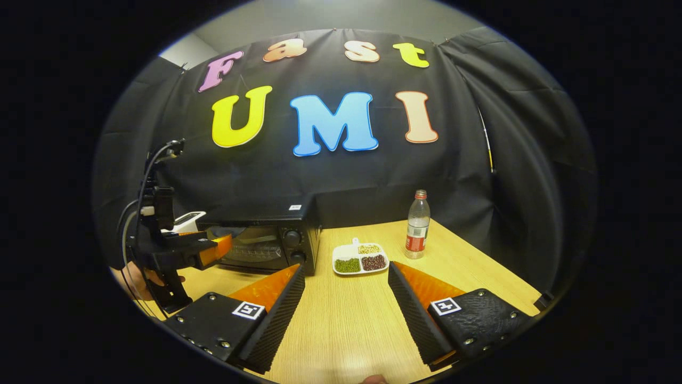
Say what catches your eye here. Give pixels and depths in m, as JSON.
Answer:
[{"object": "pale wooden table", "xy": [346, 320], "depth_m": 0.249}]

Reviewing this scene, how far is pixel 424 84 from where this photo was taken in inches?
24.00

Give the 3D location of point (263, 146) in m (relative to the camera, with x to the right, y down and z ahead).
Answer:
(-0.325, -0.231, 0.628)

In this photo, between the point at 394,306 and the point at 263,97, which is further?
the point at 263,97

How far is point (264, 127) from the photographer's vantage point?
2.006 feet

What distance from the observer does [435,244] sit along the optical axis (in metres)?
0.505

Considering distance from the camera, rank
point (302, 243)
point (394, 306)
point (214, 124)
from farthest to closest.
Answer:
point (214, 124), point (302, 243), point (394, 306)

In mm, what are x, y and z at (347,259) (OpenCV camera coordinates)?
(16, 207, 464)

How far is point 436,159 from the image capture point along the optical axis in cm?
67.7

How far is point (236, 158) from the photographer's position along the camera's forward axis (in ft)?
2.048

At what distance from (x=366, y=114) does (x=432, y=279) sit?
0.696m

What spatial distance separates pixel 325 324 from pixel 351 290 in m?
0.120

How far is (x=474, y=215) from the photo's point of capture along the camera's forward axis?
67.8 cm

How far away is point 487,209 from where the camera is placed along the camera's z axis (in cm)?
64.9

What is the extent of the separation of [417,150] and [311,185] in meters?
0.485

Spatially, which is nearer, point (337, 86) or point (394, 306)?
point (394, 306)

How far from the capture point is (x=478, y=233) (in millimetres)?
689

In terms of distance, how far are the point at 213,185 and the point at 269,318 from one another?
819 mm
